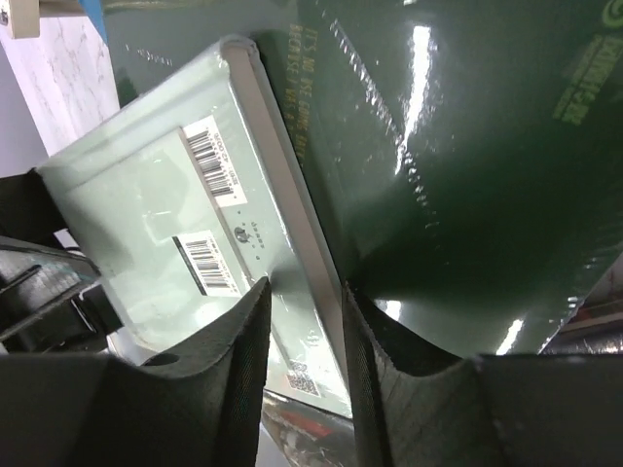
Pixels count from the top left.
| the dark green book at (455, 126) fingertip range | 81mm |
